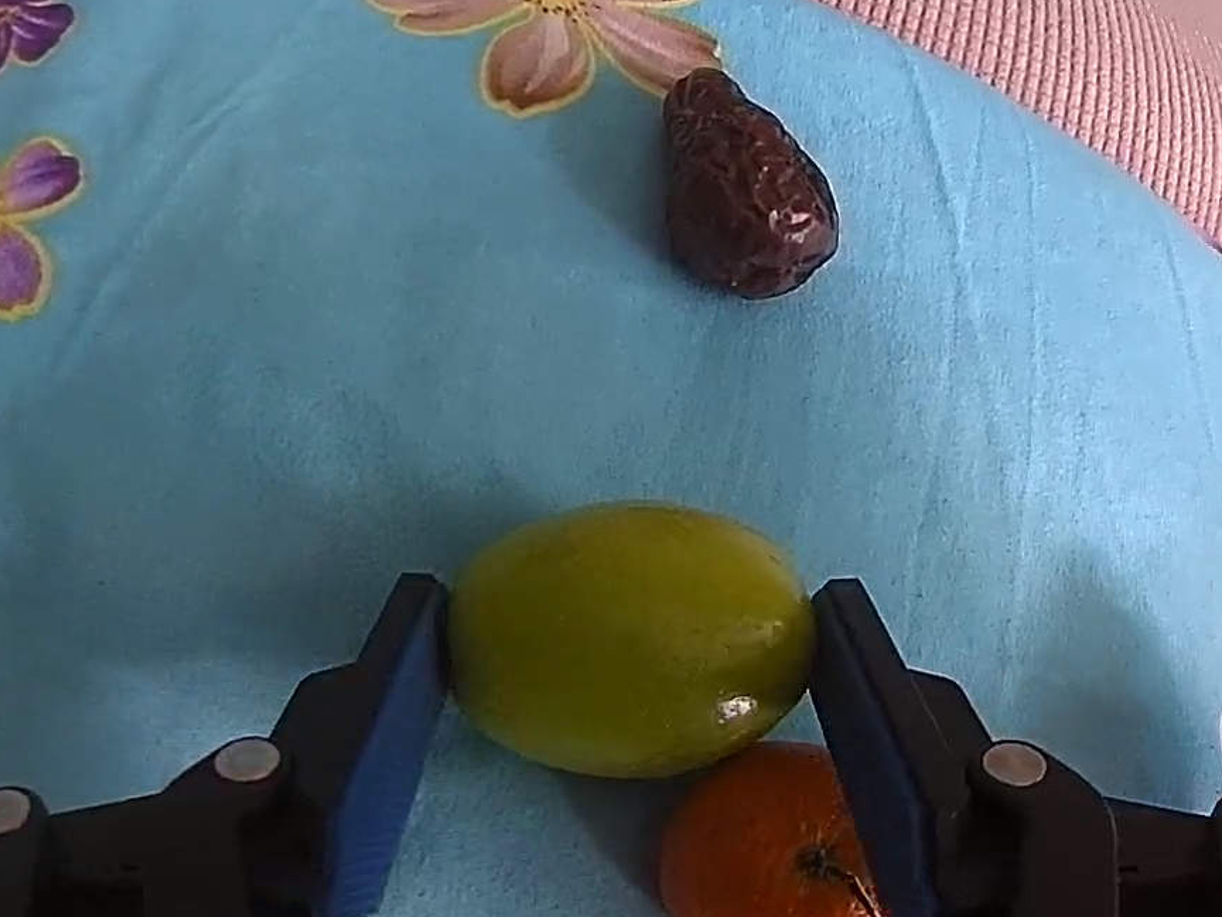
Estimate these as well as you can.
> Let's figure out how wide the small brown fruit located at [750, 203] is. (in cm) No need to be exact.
3 cm
